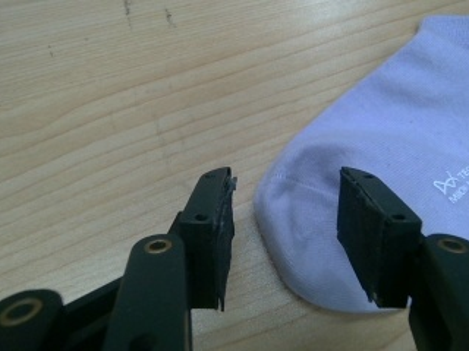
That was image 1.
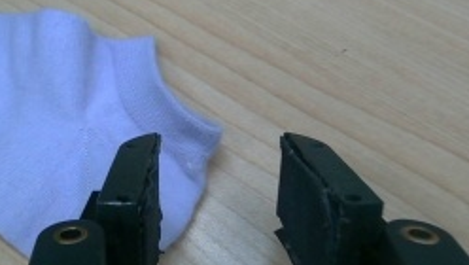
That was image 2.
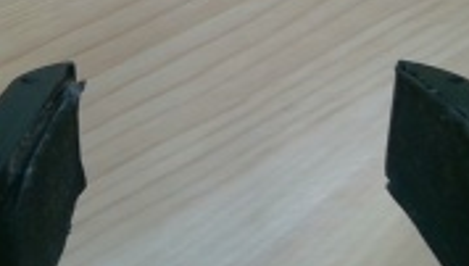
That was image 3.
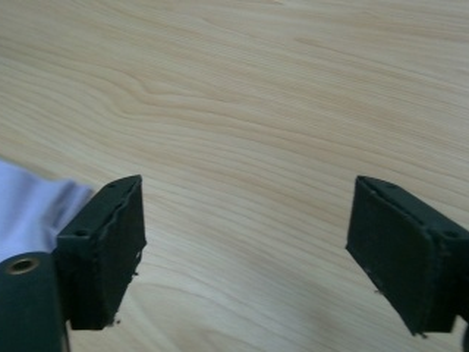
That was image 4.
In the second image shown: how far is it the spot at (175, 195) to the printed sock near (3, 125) Estimated: 7.0 centimetres.
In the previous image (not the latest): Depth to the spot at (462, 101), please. Its depth is about 9.0 centimetres.
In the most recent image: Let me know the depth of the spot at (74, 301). About 6.5 centimetres.
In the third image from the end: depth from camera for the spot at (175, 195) The camera is 12.9 centimetres from the spot at (175, 195).
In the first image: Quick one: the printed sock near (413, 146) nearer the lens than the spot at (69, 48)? Yes
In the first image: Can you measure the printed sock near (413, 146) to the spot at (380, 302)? Around 7.9 centimetres, point to point.
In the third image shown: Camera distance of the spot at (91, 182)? Looks like 17.0 centimetres.
